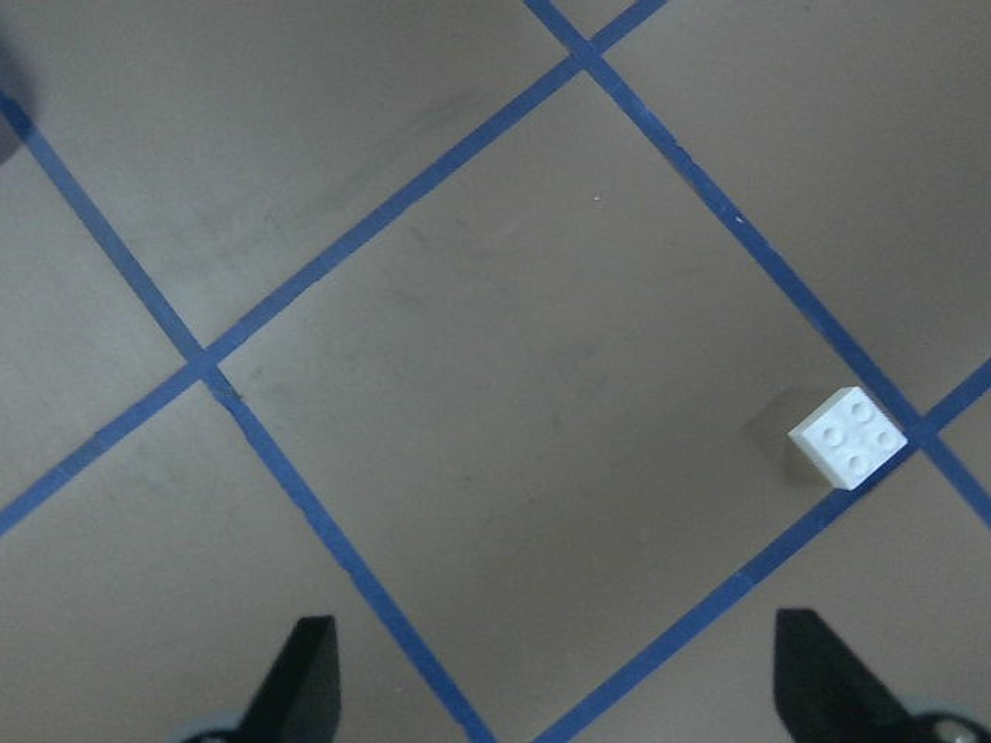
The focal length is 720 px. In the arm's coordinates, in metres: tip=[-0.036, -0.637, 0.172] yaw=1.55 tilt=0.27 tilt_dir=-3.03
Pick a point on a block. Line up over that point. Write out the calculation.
Block: at (847, 437)
Going straight down, the gripper lands at: (541, 556)
Offset right in the image ≈ 0.132 m
Offset up in the image ≈ 0.050 m
Image right, in the arm's axes = (cos(yaw), sin(yaw)) = (cos(1.55), sin(1.55)) = (0.021, 1.000)
Image up, in the arm's axes = (-sin(yaw), cos(yaw)) = (-1.000, 0.021)
Move = offset right · image right + offset up · image up = 0.132 · (0.021, 1.000) + 0.050 · (-1.000, 0.021) = (-0.047, 0.133) m
Goal = tip + move = (-0.036, -0.637) + (-0.047, 0.133) = (-0.083, -0.504) m
Length of the move = √((-0.047)² + 0.133²) = 0.141 m
Lined up before moving (within 0.02 m)? 0.141 ≥ 0.02, so no
